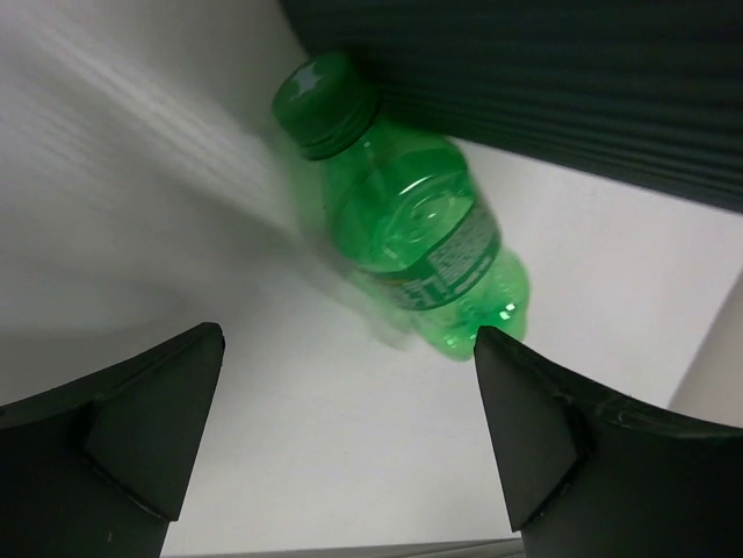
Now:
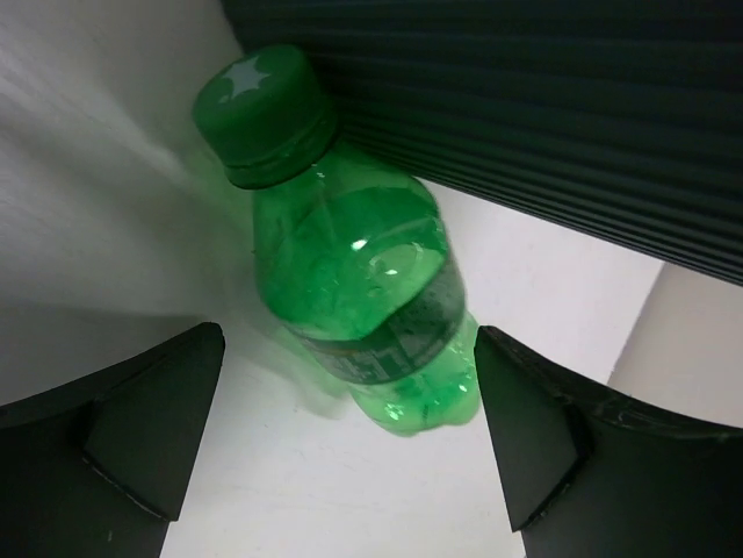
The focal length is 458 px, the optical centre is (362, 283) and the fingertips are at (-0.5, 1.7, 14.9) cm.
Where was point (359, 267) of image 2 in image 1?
[404, 214]
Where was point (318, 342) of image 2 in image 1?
[376, 274]
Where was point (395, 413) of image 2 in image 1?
[450, 339]
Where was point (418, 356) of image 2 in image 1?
[457, 284]
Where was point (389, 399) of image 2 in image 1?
[441, 326]
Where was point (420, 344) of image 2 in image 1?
[457, 275]
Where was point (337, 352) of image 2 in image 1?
[391, 282]
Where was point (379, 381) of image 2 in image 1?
[428, 307]
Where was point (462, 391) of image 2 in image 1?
[504, 319]
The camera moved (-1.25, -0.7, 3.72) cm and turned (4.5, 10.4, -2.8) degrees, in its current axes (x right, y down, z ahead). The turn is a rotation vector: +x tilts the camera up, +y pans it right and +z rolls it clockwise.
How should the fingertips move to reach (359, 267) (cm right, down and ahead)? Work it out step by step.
Same point in image 1: (404, 214)
Lens distortion: small
Without the rotation = (404, 214) rotated by (-4.5, -10.4, 2.8) degrees = (323, 251)
Disparity in x = 323 - 359 = -36 px
Pixels from centre = 323 - 362 = -39 px
Depth = (focal length * move right - pixels from centre * move ahead) / disparity = (458 * (-1.25) - (-39) * 3.72) / (-36) = (-572.5 - (-145.08)) / (-36) = -427.42 / (-36) = 11.9 cm
Right of the camera = (x - centre x) * depth / focal length = (359 - 362) * 11.9 / 458 = -0.1 cm
Down from the camera = (y - centre y) * depth / focal length = (267 - 283) * 11.9 / 458 = -0.4 cm
Offset = (right, down, depth) - fingertips = (-0.1, -0.4, 11.9) - (-0.5, 1.7, 14.9) = (0.4, -2.1, -3.0) cm
If I closed now, would that point be between the fingertips? no
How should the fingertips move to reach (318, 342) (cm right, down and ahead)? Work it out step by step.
Same point in image 1: (376, 274)
Lens distortion: small
Without the rotation = (376, 274) rotated by (-4.5, -10.4, 2.8) degrees = (292, 309)
Disparity in y = 309 - 342 = -33 px
Pixels from centre = 309 - 283 = 26 px
Depth = (focal length * move down - pixels from centre * move ahead) / disparity = (458 * (-0.7) - 26 * 3.72) / (-33) = (-320.6 - 96.72) / (-33) = -417.32 / (-33) = 12.6 cm
Right of the camera = (x - centre x) * depth / focal length = (318 - 362) * 12.6 / 458 = -1.2 cm
Down from the camera = (y - centre y) * depth / focal length = (342 - 283) * 12.6 / 458 = 1.6 cm
Offset = (right, down, depth) - fingertips = (-1.2, 1.6, 12.6) - (-0.5, 1.7, 14.9) = (-0.7, -0.1, -2.3) cm
If I closed now, would that point be between the fingertips? maybe
